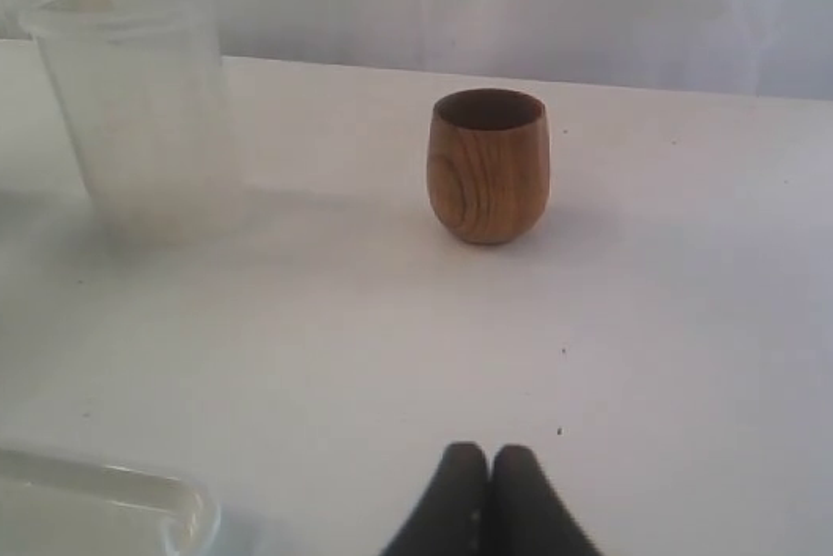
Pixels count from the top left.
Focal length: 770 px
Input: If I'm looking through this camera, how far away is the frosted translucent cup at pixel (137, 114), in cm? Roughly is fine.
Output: Around 47 cm.
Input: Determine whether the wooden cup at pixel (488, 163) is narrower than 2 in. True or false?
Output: false
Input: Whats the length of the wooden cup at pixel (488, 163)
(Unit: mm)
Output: My estimate is 108 mm.
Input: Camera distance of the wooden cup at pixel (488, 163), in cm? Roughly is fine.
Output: I'd say 47 cm.
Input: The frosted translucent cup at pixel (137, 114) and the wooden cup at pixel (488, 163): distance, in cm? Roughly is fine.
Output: Roughly 21 cm in a straight line.
